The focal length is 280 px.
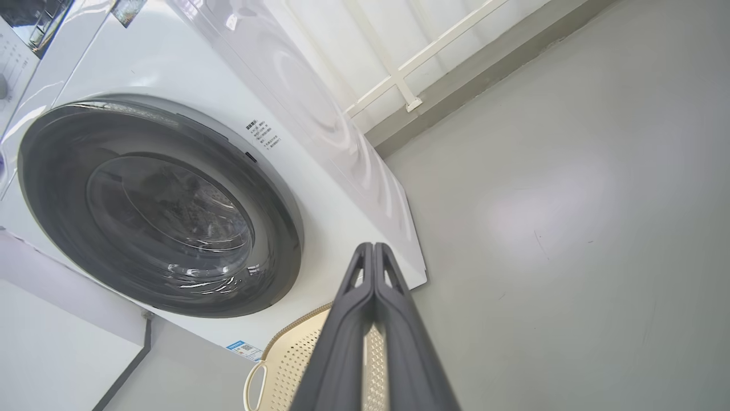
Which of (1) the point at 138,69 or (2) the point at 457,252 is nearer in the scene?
(1) the point at 138,69

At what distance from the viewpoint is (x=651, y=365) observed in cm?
32.7

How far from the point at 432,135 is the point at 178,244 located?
3.101 feet

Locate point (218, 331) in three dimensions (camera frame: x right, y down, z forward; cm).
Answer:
(-36.5, 32.4, 69.7)

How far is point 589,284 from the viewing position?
1.431 feet

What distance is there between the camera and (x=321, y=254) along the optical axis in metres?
0.557

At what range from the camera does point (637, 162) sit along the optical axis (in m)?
0.522

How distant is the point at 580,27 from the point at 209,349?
73.14 inches

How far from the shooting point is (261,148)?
424 millimetres

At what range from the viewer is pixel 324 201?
0.484 metres

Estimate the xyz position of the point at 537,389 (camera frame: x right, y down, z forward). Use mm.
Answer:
(248, 264, 386)

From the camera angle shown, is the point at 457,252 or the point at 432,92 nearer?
the point at 457,252

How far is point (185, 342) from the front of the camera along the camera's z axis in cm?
121.2

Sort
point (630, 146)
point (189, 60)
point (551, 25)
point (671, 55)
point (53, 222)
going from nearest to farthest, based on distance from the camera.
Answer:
point (189, 60), point (53, 222), point (630, 146), point (671, 55), point (551, 25)

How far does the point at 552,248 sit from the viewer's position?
51.7 cm

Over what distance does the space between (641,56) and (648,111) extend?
257 mm

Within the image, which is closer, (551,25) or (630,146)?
(630,146)

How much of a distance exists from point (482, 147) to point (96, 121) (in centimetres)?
89.4

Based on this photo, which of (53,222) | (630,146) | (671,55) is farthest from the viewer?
(671,55)

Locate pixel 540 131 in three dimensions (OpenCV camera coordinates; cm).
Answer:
(48.8, -19.8, 76.1)

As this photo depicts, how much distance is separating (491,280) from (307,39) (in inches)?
42.08

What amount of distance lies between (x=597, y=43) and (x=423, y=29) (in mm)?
599

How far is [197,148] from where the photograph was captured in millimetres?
374
